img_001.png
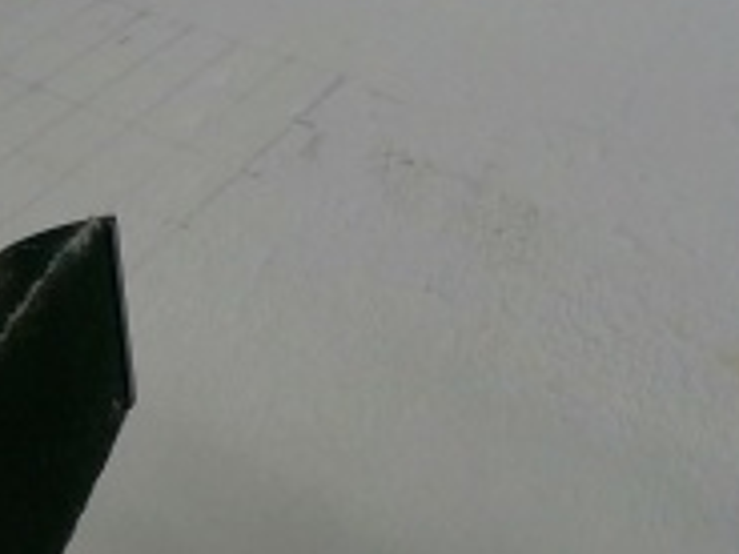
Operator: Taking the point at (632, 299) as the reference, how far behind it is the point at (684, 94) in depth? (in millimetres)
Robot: Roughly 49 millimetres.
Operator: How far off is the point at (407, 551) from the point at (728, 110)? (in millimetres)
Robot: Roughly 151 millimetres.
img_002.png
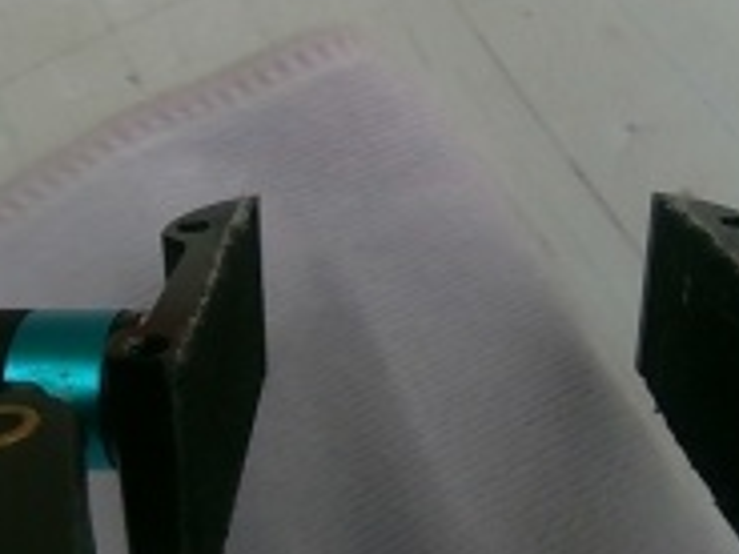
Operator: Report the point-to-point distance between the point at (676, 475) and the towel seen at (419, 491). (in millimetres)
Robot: Roughly 35 millimetres.
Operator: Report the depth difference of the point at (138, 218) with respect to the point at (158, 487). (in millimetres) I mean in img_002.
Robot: Roughly 60 millimetres.
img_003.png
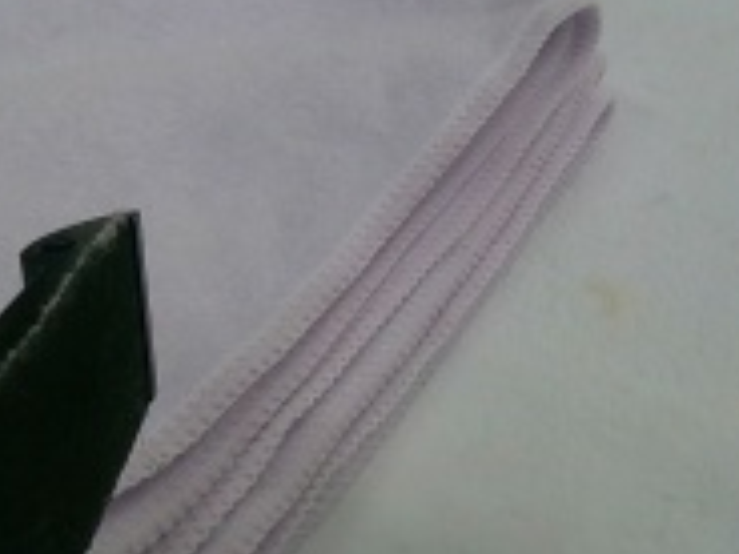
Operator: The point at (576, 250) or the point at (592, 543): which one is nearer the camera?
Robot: The point at (592, 543).
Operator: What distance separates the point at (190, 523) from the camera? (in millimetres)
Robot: Roughly 157 millimetres.
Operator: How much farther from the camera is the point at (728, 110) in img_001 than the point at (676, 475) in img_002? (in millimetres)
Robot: 111 millimetres.
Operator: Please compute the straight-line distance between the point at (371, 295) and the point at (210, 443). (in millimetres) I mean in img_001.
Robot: Roughly 48 millimetres.
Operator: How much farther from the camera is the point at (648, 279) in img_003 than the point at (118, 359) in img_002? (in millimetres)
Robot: 123 millimetres.
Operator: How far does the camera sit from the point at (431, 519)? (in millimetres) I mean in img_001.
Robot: Roughly 155 millimetres.
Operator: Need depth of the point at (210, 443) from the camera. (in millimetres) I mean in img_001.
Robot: Roughly 167 millimetres.
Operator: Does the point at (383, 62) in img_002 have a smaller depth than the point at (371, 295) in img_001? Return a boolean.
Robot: True
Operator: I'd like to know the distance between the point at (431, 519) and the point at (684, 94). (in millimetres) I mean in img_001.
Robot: Roughly 145 millimetres.
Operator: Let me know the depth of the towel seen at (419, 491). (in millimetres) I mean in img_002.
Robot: Roughly 121 millimetres.
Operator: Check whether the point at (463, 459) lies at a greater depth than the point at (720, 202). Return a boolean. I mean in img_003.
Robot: False
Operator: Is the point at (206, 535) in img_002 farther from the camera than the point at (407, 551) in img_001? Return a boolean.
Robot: False
